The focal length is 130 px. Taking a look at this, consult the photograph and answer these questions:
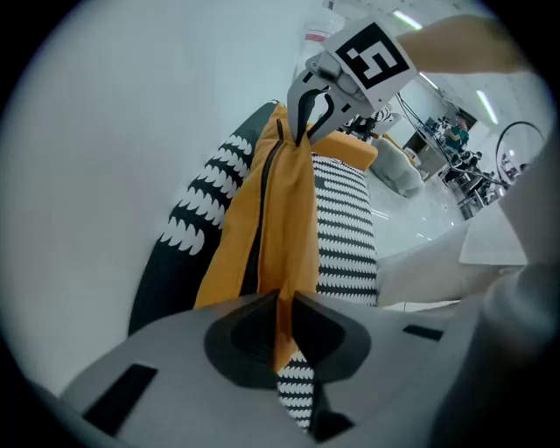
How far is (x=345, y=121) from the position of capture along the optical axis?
0.479 ft

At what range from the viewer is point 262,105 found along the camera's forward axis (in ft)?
1.379

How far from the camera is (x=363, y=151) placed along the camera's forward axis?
645 millimetres

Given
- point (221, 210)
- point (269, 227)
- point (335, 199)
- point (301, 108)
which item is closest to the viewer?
point (269, 227)

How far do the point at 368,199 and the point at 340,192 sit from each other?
7.74 inches

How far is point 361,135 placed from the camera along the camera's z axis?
35.13 inches

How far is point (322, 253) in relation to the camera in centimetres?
48.6

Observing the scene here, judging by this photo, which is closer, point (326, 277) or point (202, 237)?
point (202, 237)

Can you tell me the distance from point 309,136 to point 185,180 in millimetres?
228

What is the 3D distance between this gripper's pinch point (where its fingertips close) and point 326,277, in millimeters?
397

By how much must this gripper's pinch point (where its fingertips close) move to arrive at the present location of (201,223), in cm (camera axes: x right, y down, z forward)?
(-14.5, -5.6, 9.7)

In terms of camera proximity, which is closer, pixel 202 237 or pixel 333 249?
pixel 202 237

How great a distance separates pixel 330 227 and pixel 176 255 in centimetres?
52.0

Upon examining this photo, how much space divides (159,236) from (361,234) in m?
0.679

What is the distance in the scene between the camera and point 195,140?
193 mm

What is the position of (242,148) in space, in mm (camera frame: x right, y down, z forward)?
(-99, -197, 303)

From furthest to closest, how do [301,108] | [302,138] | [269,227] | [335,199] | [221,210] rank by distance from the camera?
[335,199]
[221,210]
[302,138]
[301,108]
[269,227]

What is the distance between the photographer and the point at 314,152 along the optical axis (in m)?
0.733

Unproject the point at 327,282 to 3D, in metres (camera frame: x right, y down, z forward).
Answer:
(0.166, 0.206, 0.442)

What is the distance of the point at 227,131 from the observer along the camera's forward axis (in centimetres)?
28.4

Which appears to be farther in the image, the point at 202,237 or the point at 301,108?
the point at 202,237

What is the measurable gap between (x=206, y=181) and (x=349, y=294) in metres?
0.562

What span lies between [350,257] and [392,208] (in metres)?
1.166

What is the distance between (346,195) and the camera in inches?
24.91

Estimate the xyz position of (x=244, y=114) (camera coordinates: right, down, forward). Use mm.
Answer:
(-114, -341, 327)

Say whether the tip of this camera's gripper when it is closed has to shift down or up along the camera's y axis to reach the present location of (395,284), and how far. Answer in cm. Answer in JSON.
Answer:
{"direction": "down", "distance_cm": 17.3}

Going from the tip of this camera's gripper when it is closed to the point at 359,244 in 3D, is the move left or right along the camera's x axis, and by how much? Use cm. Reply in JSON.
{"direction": "right", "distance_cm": 32.9}
